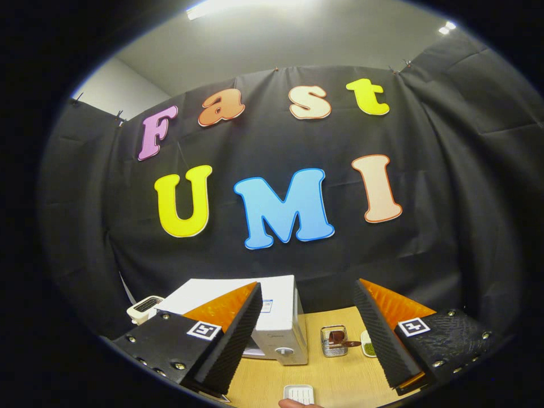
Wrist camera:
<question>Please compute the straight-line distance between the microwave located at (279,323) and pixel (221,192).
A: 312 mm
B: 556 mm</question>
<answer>B: 556 mm</answer>
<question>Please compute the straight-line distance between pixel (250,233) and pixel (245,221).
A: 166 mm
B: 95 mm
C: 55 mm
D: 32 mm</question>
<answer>C: 55 mm</answer>
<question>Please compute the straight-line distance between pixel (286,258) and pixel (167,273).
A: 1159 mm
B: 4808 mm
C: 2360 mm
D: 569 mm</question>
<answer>D: 569 mm</answer>
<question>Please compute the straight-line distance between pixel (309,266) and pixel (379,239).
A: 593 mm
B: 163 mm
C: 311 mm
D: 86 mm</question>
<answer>C: 311 mm</answer>
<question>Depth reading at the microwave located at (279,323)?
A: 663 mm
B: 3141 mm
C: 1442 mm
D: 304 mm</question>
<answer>D: 304 mm</answer>
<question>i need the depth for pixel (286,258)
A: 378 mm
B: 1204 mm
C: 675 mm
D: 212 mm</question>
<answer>C: 675 mm</answer>
